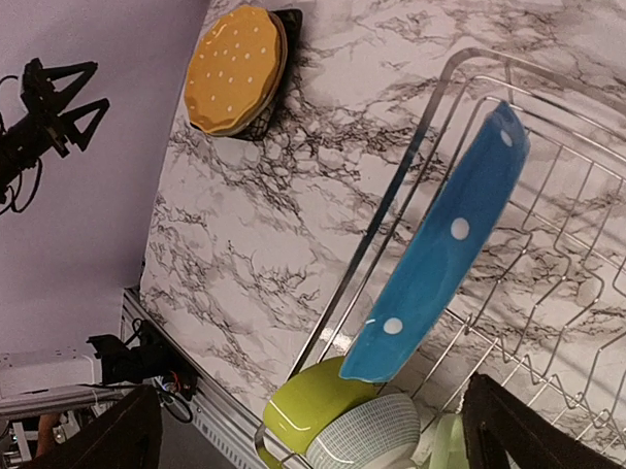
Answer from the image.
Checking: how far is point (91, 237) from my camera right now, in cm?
Estimated at 63.6 centimeters.

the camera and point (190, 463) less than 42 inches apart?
Yes.

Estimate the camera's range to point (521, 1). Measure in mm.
Close to 262 millimeters.

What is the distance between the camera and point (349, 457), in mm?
244 millimeters, roughly.

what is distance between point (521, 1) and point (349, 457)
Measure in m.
Somewhere around 0.449 meters.

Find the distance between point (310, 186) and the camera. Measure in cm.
About 41.8 centimeters.

